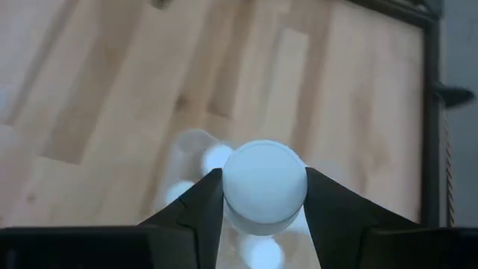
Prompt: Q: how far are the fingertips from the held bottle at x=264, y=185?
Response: roughly 14 mm

